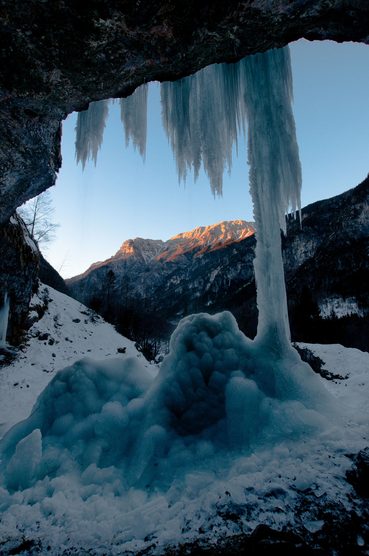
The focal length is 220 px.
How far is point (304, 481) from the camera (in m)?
1.73
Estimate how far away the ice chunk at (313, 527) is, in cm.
133.5
